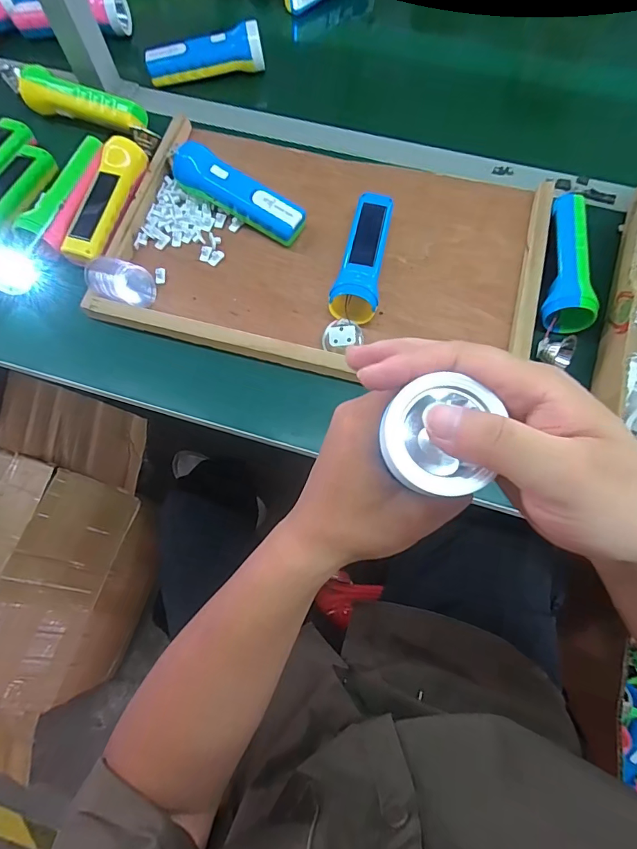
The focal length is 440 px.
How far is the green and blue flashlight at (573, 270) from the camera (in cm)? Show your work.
Opposite edges: (583, 197), (566, 335)
True size ≈ 15.2 cm
Size in pixels = √((583 - 566)² + (335 - 197)²) = 139 px
Distance from the camera = focal length × true size / size in pixels = 440 × 15.2 / 139 = 48.1 cm
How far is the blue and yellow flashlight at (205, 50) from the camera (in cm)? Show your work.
Opposite edges: (145, 65), (261, 44)
True size ≈ 16.2 cm
Size in pixels = √((261 - 145)² + (65 - 44)²) = 118 px
Distance from the camera = focal length × true size / size in pixels = 440 × 16.2 / 118 = 60.4 cm
